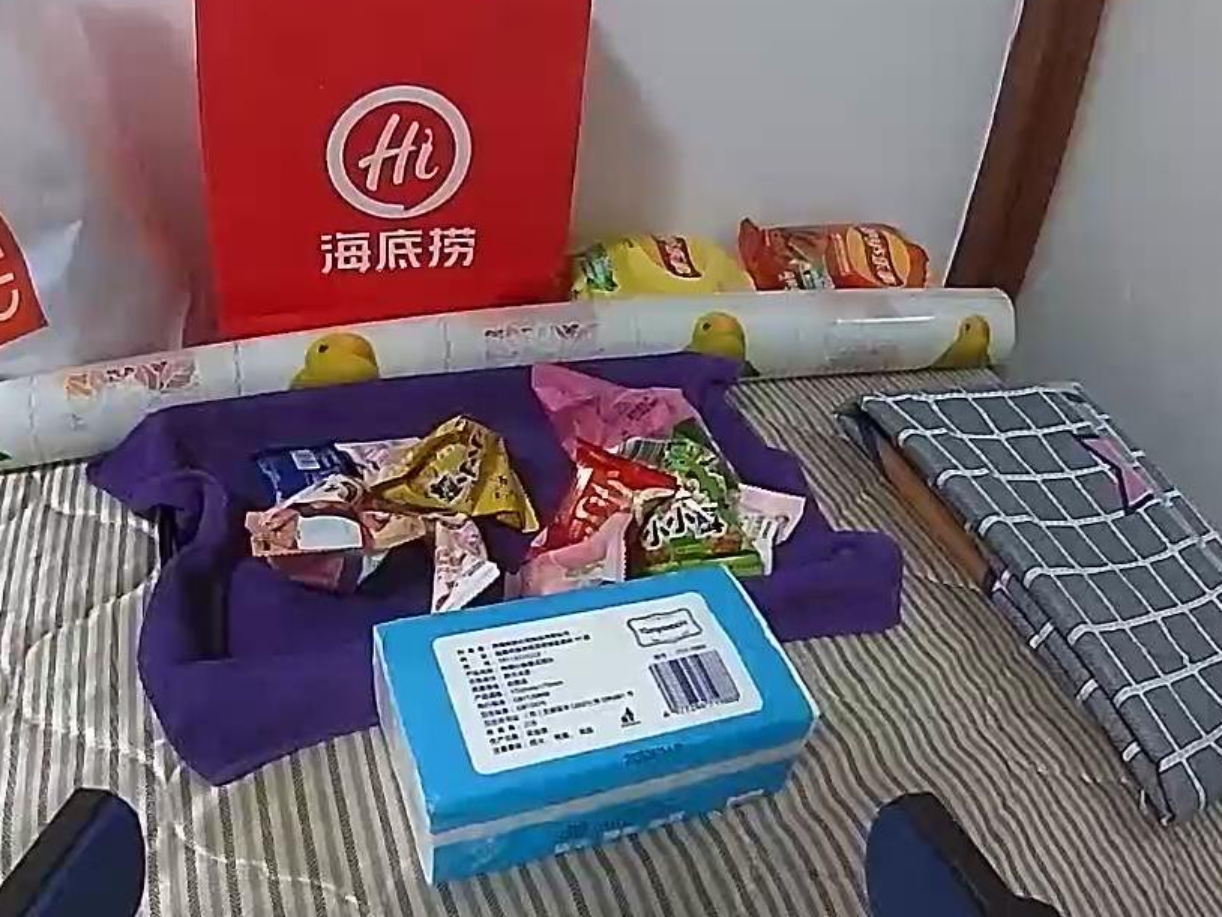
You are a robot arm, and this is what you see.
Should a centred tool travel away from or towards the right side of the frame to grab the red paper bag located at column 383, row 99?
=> away from
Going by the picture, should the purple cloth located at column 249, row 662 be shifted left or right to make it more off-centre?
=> left
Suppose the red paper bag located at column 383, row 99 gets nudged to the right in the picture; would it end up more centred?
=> yes
